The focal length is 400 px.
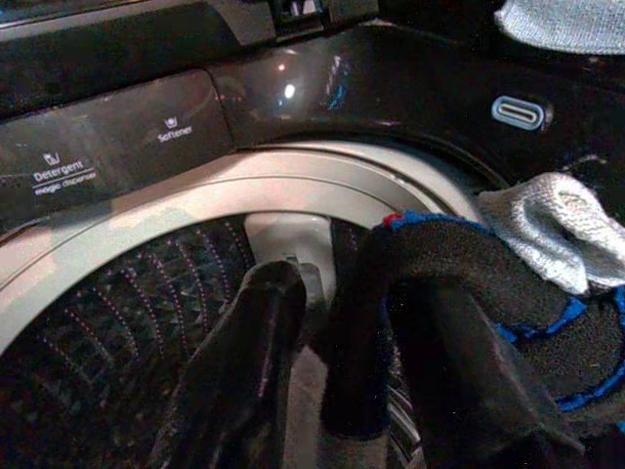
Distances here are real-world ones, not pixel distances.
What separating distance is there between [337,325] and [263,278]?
0.067 ft

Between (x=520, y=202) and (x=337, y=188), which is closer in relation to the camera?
(x=520, y=202)

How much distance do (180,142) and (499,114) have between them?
22.5cm

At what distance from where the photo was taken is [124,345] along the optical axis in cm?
47.6

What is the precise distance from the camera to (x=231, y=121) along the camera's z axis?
0.314 meters

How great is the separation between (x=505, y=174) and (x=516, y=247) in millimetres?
206

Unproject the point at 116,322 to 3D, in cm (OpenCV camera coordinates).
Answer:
(-22.8, 10.1, 45.4)

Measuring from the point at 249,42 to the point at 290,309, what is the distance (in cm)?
26.2

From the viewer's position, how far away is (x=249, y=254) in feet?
1.576

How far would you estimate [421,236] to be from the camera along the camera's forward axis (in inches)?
3.30

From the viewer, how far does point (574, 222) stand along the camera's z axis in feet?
0.303

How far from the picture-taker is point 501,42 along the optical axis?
249 millimetres

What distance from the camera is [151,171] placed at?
0.291m

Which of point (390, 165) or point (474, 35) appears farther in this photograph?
point (390, 165)

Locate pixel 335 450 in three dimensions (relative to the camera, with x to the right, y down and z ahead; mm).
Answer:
(4, 49, 89)

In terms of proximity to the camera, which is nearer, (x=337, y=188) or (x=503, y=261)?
(x=503, y=261)

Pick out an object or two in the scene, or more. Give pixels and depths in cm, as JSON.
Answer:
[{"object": "dark blue-trimmed garment", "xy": [459, 284], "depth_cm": 7.8}]

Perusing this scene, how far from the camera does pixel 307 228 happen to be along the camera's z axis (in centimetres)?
42.0
